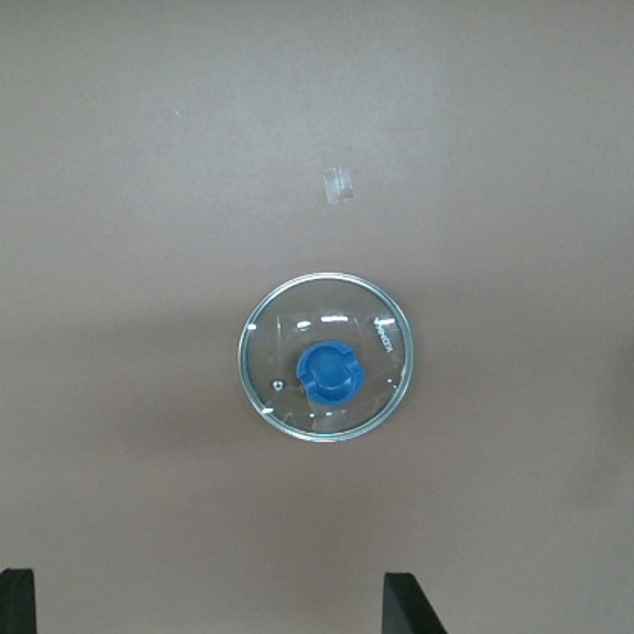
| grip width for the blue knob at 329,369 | 54 millimetres |
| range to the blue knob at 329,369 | 537 millimetres |
